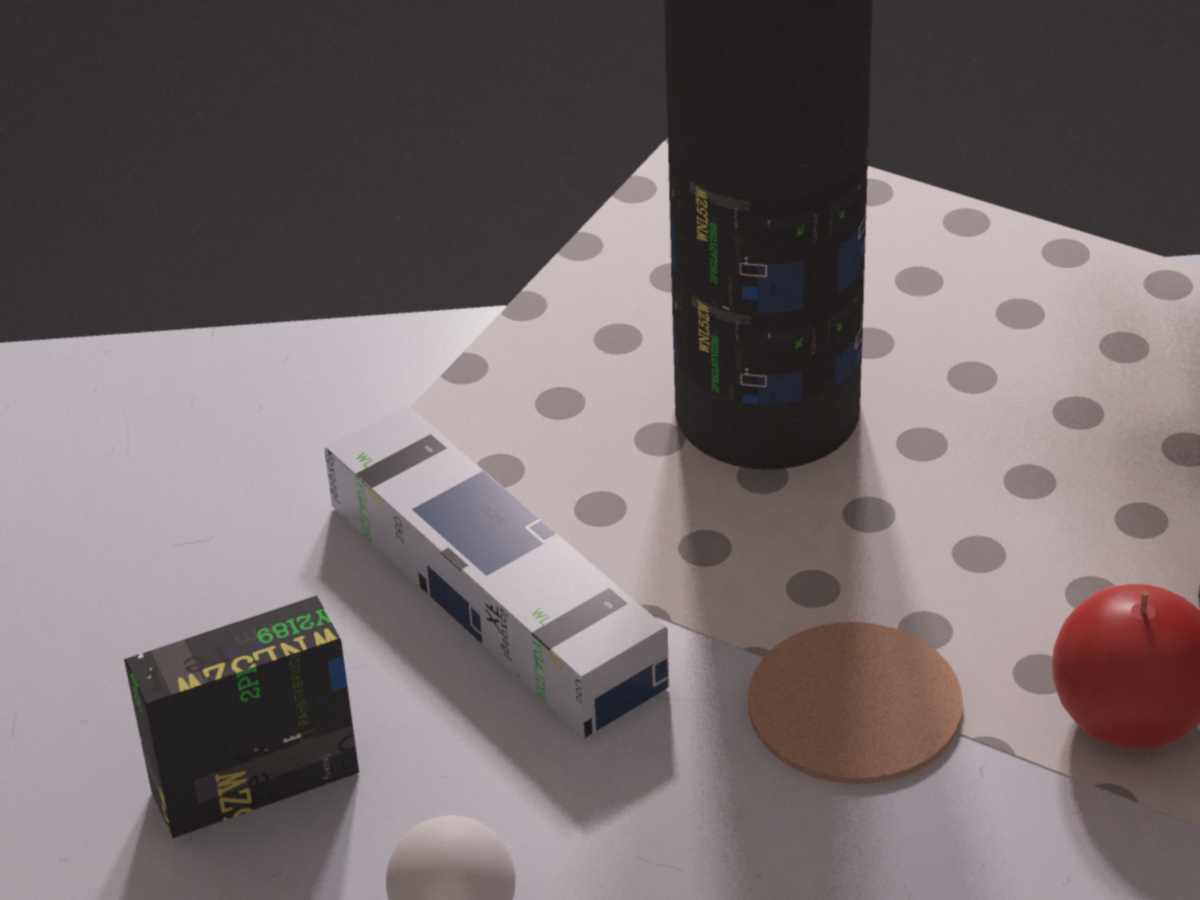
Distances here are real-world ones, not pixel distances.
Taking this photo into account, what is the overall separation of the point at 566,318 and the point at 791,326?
0.18m

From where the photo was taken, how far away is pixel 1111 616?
1.18 m

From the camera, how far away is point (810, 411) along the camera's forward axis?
133.1cm

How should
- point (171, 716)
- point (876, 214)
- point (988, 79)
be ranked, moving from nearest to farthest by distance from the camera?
point (171, 716) < point (876, 214) < point (988, 79)

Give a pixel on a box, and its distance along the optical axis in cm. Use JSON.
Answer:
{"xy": [499, 570], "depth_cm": 125.2}

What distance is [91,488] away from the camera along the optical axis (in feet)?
4.46

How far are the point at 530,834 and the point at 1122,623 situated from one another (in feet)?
0.84

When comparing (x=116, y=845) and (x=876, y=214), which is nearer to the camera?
(x=116, y=845)

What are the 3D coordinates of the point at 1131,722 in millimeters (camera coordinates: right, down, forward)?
(215, 110, 1177)

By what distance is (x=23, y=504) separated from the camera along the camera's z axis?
1.35 m

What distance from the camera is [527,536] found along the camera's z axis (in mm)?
1268

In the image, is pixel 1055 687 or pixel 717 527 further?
pixel 717 527

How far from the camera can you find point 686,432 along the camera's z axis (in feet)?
4.48

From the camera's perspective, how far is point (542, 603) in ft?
4.06

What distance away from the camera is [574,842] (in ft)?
3.89

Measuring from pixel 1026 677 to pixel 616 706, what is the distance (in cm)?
17.6

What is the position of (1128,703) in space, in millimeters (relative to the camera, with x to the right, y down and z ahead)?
(213, 102, 1173)

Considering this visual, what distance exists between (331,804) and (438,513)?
146 millimetres
